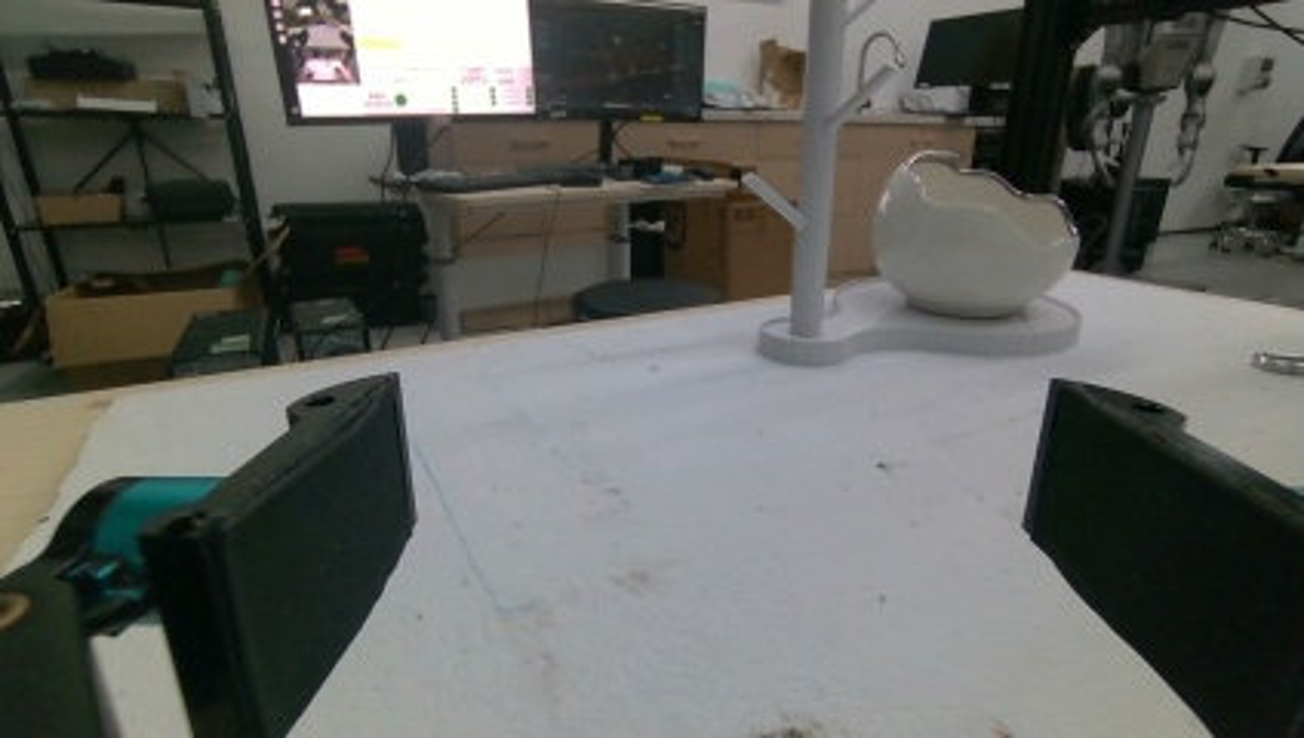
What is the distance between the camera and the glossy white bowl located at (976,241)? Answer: Approximately 41.8 cm
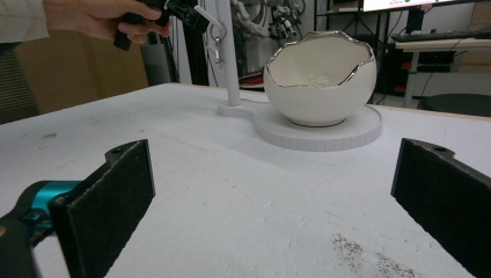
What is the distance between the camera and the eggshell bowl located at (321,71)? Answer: Approximately 34.8 cm
